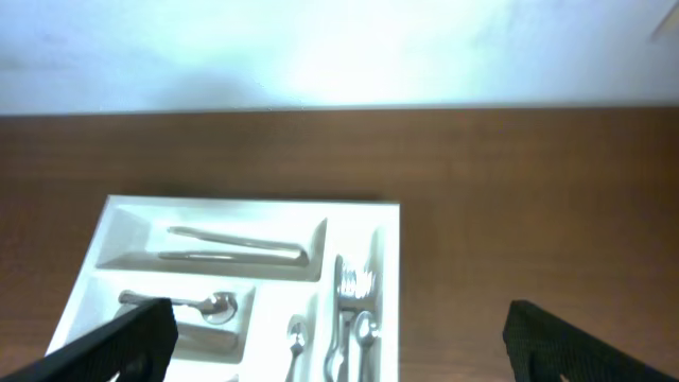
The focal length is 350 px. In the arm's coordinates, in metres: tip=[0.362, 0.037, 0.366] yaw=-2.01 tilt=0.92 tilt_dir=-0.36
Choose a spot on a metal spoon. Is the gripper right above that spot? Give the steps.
Metal spoon: at (298, 334)
Where the gripper would land: (367, 358)
Gap right in the picture ≈ -0.086 m
Gap up in the picture ≈ 0.027 m
Picture right, in the arm's axes = (cos(yaw), sin(yaw)) = (cos(-2.01), sin(-2.01)) = (-0.425, -0.905)
Picture up, in the arm's axes = (-sin(yaw), cos(yaw)) = (0.905, -0.425)
Move = gap right * picture right + gap up * picture up = -0.086 * (-0.425, -0.905) + 0.027 * (0.905, -0.425) = (0.061, 0.066) m
Goal = tip + move = (0.362, 0.037) + (0.061, 0.066) = (0.423, 0.103) m
Distance to move = sqrt(0.061^2 + 0.066^2) = 0.090 m
Lined up (within 0.02 m)? 0.090 >= 0.02, so no
